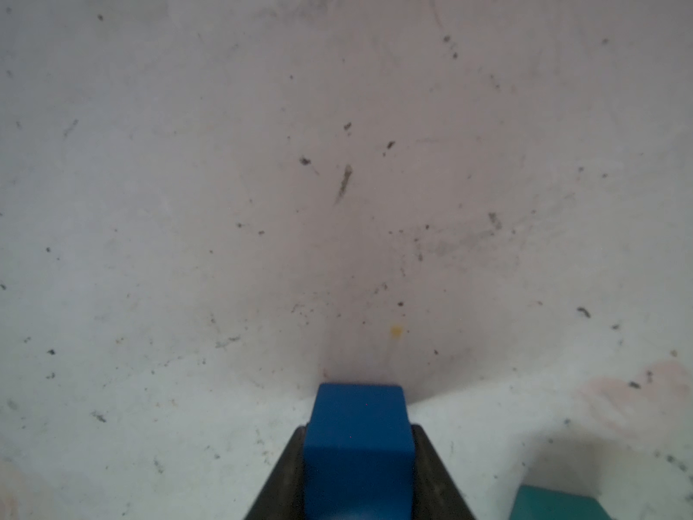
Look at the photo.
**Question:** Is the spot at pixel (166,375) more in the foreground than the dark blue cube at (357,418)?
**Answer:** no

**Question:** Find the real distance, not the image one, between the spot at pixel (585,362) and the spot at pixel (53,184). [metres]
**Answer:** 0.194

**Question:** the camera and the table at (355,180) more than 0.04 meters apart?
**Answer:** yes

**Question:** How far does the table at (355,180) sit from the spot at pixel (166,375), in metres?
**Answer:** 0.101

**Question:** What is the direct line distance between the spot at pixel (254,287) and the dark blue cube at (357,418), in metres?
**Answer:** 0.054

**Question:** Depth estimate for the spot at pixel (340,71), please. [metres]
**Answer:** 0.092

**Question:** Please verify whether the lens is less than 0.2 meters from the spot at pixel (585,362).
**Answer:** yes

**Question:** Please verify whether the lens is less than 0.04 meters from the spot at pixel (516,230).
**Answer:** no

